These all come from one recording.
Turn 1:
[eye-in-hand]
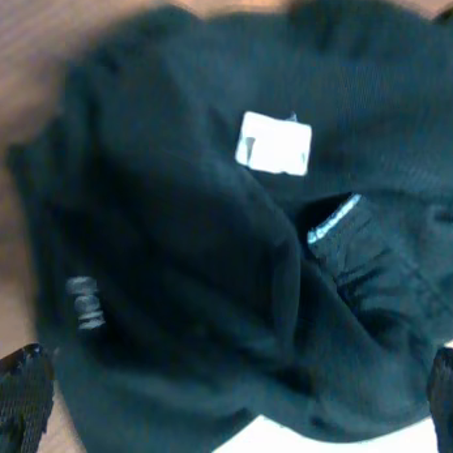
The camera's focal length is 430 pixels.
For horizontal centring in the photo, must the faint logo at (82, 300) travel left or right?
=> Right
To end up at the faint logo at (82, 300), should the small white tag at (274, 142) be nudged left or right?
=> Left
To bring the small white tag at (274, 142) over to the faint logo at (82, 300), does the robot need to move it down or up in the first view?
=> Down
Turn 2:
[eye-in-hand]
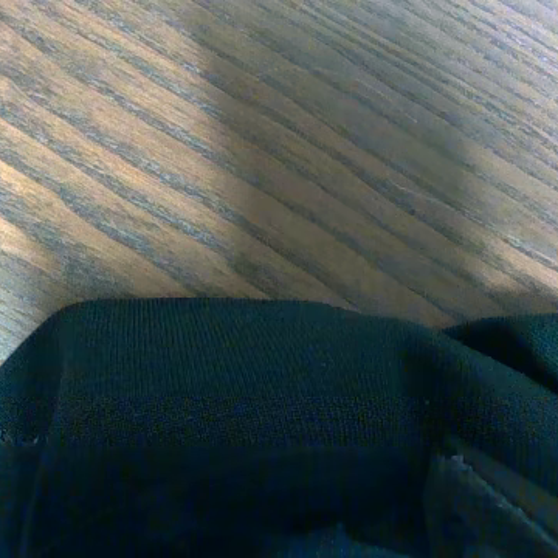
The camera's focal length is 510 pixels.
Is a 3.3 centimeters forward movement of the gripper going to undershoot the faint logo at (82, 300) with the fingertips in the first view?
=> Yes
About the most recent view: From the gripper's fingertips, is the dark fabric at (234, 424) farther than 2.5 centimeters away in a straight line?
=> No
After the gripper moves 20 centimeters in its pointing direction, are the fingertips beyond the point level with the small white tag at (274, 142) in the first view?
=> Yes
